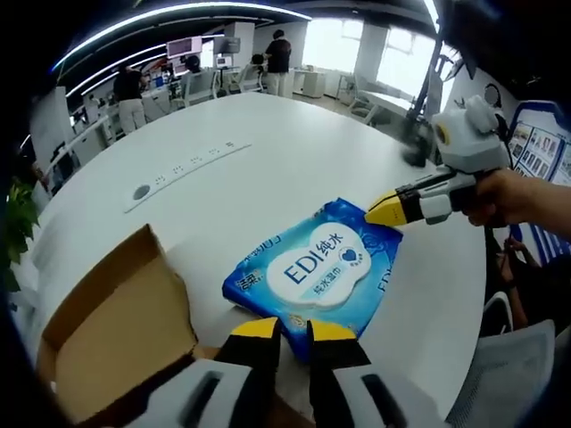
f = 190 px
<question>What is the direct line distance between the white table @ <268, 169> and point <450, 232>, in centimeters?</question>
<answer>Best guess: 36.5 centimeters.</answer>
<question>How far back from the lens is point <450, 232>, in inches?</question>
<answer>Point <450, 232> sits about 10.7 inches away.</answer>
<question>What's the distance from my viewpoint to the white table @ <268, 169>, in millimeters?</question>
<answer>Maybe 315 millimeters.</answer>
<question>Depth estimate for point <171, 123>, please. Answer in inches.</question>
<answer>Close to 19.0 inches.</answer>
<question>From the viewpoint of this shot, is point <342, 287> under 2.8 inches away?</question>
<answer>no</answer>
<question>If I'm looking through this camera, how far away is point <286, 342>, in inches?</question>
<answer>About 6.1 inches.</answer>
